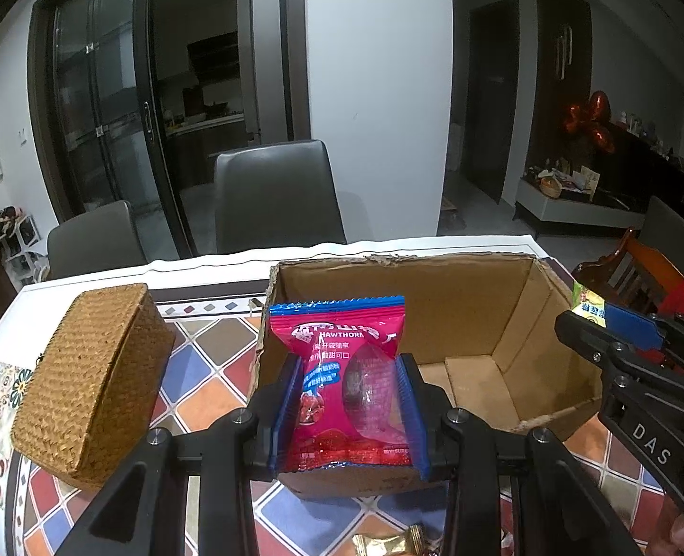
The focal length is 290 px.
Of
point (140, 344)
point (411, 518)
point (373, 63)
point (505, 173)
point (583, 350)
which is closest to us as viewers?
point (583, 350)

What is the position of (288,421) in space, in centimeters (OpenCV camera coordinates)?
(-1.6, 4.3, 7.9)

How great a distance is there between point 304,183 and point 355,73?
53.6 centimetres

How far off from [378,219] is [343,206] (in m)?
0.184

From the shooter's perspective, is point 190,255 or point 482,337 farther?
point 190,255

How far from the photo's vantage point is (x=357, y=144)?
1134 mm

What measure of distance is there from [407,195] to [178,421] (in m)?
1.270

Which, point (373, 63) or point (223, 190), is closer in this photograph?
point (223, 190)

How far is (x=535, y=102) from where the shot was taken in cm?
159.5

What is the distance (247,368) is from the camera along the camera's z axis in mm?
324

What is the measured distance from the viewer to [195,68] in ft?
7.837

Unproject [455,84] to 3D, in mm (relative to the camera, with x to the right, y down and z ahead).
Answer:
(1273, -2228, 2622)

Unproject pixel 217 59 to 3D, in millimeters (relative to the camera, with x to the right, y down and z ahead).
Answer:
(-1403, -2456, 2367)

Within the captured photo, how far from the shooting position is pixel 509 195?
2.261 metres

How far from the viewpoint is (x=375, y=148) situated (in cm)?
114.9

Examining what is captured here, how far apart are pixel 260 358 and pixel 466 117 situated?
11.736ft

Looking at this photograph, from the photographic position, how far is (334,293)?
23.8 cm

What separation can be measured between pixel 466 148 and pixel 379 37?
257.9 cm

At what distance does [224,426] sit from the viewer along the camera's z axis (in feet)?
0.222

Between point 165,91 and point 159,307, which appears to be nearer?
point 159,307

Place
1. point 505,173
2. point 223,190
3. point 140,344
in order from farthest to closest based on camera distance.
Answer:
point 505,173 → point 223,190 → point 140,344

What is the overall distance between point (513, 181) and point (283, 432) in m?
2.756

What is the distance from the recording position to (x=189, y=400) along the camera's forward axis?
0.931 ft
